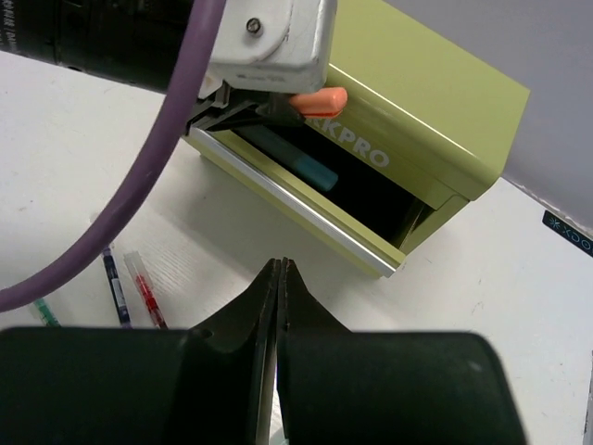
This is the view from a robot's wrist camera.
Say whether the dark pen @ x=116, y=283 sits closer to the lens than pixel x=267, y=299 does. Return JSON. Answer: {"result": false}
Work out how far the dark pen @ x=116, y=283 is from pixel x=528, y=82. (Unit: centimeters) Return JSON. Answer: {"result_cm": 59.3}
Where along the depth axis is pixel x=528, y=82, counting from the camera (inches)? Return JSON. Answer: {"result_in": 20.1}
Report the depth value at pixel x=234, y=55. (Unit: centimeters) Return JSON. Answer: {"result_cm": 13.2}
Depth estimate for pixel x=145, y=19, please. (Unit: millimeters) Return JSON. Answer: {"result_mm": 164}
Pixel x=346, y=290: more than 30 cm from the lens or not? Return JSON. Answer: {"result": true}
